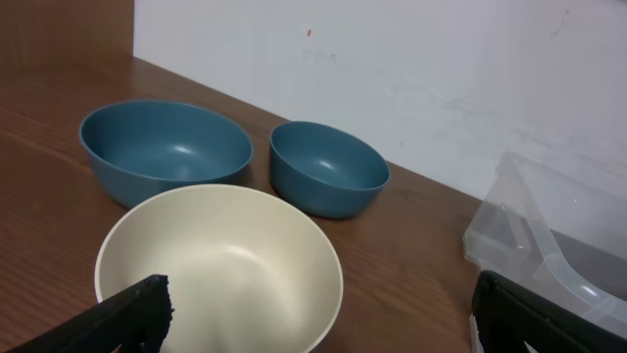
<question>Hey, which is nearer the camera, the point at (166, 151) or the point at (531, 299)?</question>
<answer>the point at (531, 299)</answer>
<question>Is the camera more than 20 centimeters away from the point at (270, 241)? True or false?</question>
<answer>true</answer>
<question>How far is the point at (270, 241) away from the point at (366, 327)?</question>
<answer>~11.9 centimeters</answer>
<question>The point at (366, 327) further away than the point at (8, 108)? True or false?</question>
<answer>false</answer>
<question>How far does the point at (531, 299) sit from the point at (503, 62)?</question>
<answer>~52.8 centimeters</answer>
